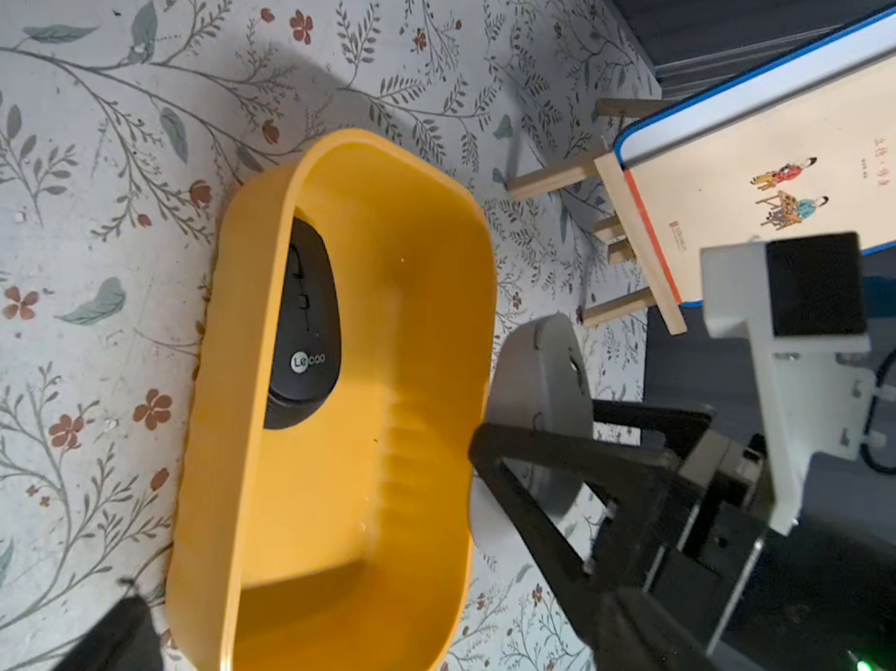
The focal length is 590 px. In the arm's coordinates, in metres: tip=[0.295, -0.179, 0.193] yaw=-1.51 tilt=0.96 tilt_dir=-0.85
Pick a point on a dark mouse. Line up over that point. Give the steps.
Dark mouse: at (308, 311)
Going straight down, the gripper lands at: (7, 461)
Offset right in the picture ≈ 0.113 m
Offset up in the picture ≈ 0.052 m
Picture right, in the arm's axes = (cos(yaw), sin(yaw)) = (cos(-1.51), sin(-1.51)) = (0.061, -0.998)
Picture up, in the arm's axes = (-sin(yaw), cos(yaw)) = (0.998, 0.061)
Move = offset right * picture right + offset up * picture up = 0.113 * (0.061, -0.998) + 0.052 * (0.998, 0.061) = (0.059, -0.110) m
Target = tip + move = (0.295, -0.179) + (0.059, -0.110) = (0.354, -0.289) m
Length of the move = sqrt(0.059^2 + (-0.110)^2) = 0.125 m
Already lined up (within 0.02 m)? 0.125 >= 0.02, so no
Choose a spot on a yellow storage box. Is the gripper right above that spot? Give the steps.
Yellow storage box: at (320, 540)
Going straight down, the gripper lands at: (7, 461)
Offset right in the picture ≈ 0.154 m
Offset up in the picture ≈ -0.064 m
Picture right, in the arm's axes = (cos(yaw), sin(yaw)) = (cos(-1.51), sin(-1.51)) = (0.061, -0.998)
Picture up, in the arm's axes = (-sin(yaw), cos(yaw)) = (0.998, 0.061)
Move = offset right * picture right + offset up * picture up = 0.154 * (0.061, -0.998) + (-0.064) * (0.998, 0.061) = (-0.054, -0.158) m
Target = tip + move = (0.295, -0.179) + (-0.054, -0.158) = (0.241, -0.337) m
Length of the move = sqrt((-0.054)^2 + (-0.158)^2) = 0.167 m
Lined up (within 0.02 m)? 0.167 >= 0.02, so no
